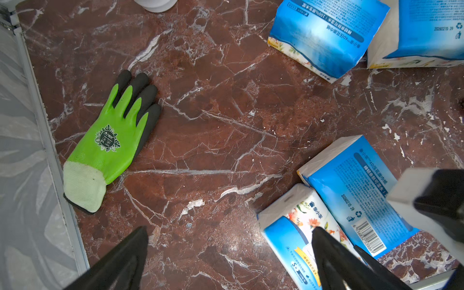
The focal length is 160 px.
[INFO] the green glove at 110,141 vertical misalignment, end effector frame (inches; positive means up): -1.4
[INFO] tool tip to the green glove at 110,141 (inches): 11.4
